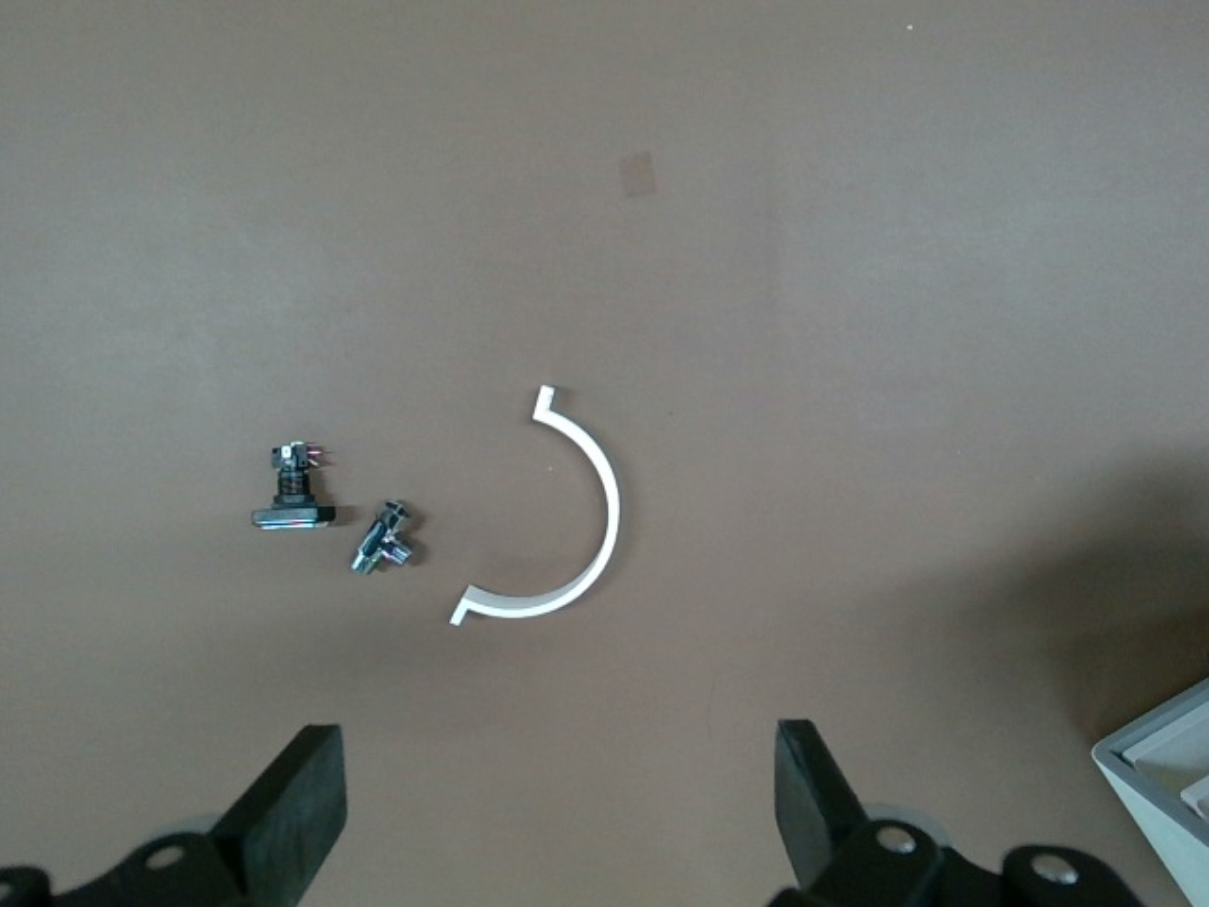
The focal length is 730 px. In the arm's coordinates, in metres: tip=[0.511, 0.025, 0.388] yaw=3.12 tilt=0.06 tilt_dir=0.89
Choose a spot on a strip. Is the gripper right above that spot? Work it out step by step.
Strip: at (613, 507)
Going straight down, the gripper lands at: (617, 470)
Offset right in the image ≈ -0.003 m
Offset up in the image ≈ -0.026 m
Image right, in the arm's axes = (cos(yaw), sin(yaw)) = (cos(3.12), sin(3.12)) = (-1.000, 0.022)
Image up, in the arm's axes = (-sin(yaw), cos(yaw)) = (-0.022, -1.000)
Move = offset right * image right + offset up * image up = -0.003 * (-1.000, 0.022) + (-0.026) * (-0.022, -1.000) = (0.004, 0.026) m
Target = tip + move = (0.511, 0.025) + (0.004, 0.026) = (0.515, 0.051) m
Length of the move = sqrt(0.004^2 + 0.026^2) = 0.026 m
Lined up (within 0.02 m)? 0.026 >= 0.02, so no
